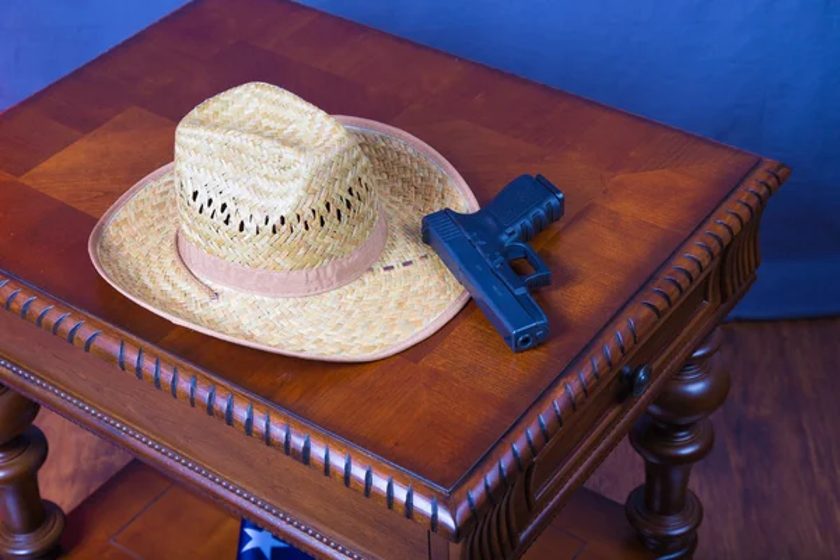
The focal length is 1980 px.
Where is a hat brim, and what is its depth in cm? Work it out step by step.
Pixel: (307, 318)
Edge pixels: (102, 276), (436, 256)
Size in the image = √((436 - 102)² + (276 - 256)²) = 335 px
Physical size ≈ 30.2 cm
Distance = focal length · physical size / size in the image = 1980 · 30.2 / 335 = 178.5 cm
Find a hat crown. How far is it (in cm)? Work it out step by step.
Pixel: (272, 182)
Edge pixels: (177, 133), (371, 233)
Size in the image = √((371 - 177)² + (233 - 133)²) = 218 px
Physical size ≈ 19.4 cm
Distance = focal length · physical size / size in the image = 1980 · 19.4 / 218 = 176.2 cm
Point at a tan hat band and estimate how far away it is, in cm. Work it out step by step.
Pixel: (291, 277)
Edge pixels: (193, 272), (378, 255)
Size in the image = √((378 - 193)² + (272 - 255)²) = 186 px
Physical size ≈ 16.7 cm
Distance = focal length · physical size / size in the image = 1980 · 16.7 / 186 = 177.8 cm
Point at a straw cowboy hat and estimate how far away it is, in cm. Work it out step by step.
Pixel: (289, 231)
Edge pixels: (107, 212), (476, 209)
Size in the image = √((476 - 107)² + (212 - 209)²) = 369 px
Physical size ≈ 33.1 cm
Distance = focal length · physical size / size in the image = 1980 · 33.1 / 369 = 177.6 cm
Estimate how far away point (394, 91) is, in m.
2.05
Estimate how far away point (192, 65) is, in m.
2.10
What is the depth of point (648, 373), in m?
1.83
